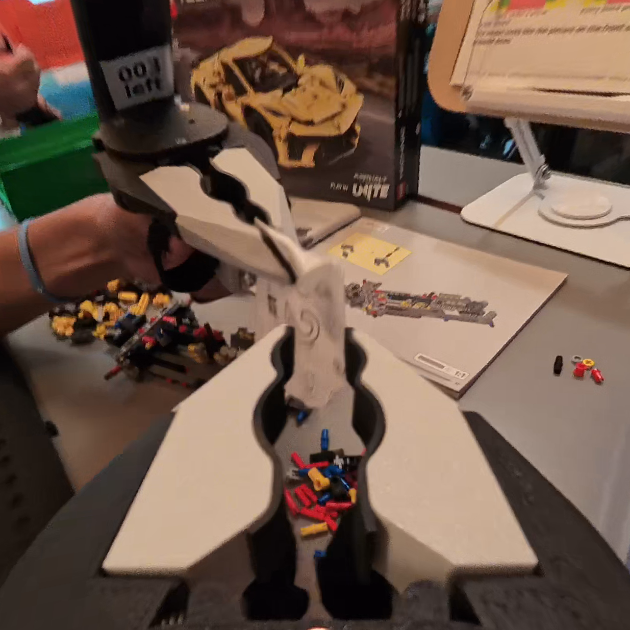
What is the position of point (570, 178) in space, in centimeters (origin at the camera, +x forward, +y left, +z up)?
(55.8, -33.3, 17.0)

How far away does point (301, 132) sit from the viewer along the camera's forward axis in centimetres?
59.2

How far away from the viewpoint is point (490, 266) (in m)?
0.428

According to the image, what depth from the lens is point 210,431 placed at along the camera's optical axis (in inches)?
3.42

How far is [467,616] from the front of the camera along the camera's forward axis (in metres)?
0.055

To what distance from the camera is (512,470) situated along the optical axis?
0.075 meters

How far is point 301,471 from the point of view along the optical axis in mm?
260

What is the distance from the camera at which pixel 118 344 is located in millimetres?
401

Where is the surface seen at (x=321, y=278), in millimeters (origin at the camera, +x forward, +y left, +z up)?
(177, -3, 13)

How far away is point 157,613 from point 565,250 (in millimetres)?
490

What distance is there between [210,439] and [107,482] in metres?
0.020

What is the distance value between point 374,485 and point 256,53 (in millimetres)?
619

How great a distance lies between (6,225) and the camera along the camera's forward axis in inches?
28.65

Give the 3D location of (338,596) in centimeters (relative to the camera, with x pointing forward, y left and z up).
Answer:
(20.1, -1.3, -15.2)

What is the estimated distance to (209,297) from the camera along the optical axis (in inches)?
12.58
